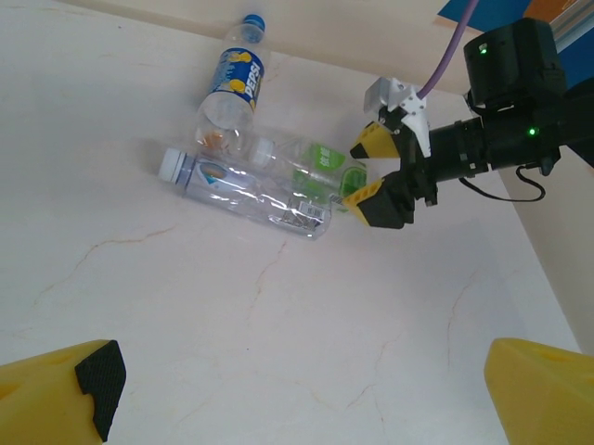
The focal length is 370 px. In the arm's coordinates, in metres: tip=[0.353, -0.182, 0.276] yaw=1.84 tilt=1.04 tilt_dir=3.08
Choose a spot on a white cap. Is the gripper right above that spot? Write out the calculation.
White cap: at (172, 165)
Going straight down, the gripper lands at: (151, 403)
Offset right in the picture ≈ -0.024 m, ignoring height (the point only appears right of the landing spot because of the viewpoint)
Offset up in the picture ≈ 0.200 m
Picture right, in the arm's axes = (cos(yaw), sin(yaw)) = (cos(1.84), sin(1.84)) = (-0.266, 0.964)
Picture up, in the arm's axes = (-sin(yaw), cos(yaw)) = (-0.964, -0.266)
Move = offset right × picture right + offset up × picture up = -0.024 × (-0.266, 0.964) + 0.200 × (-0.964, -0.266) = (-0.186, -0.076) m
Target = tip + move = (0.353, -0.182) + (-0.186, -0.076) = (0.167, -0.258) m
Distance to move = √((-0.186)² + (-0.076)²) = 0.201 m
Lined up (within 0.02 m)? 0.201 ≥ 0.02, so no
